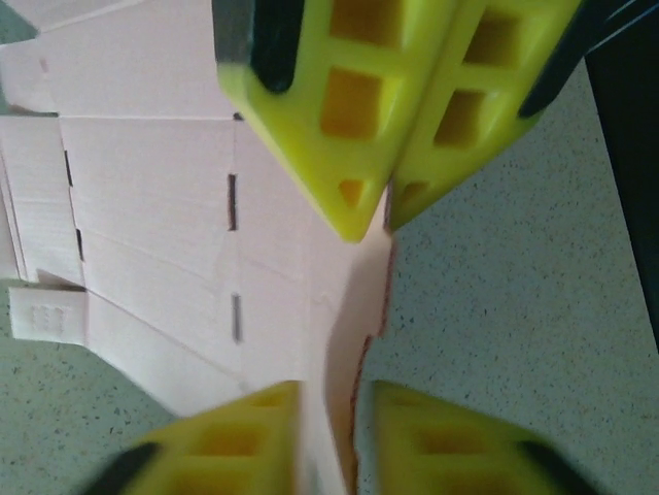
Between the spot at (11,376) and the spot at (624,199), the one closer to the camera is the spot at (11,376).
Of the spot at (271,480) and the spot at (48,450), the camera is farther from the spot at (48,450).
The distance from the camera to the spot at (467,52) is sixty millimetres.
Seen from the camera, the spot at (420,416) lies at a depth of seventy-two millimetres.
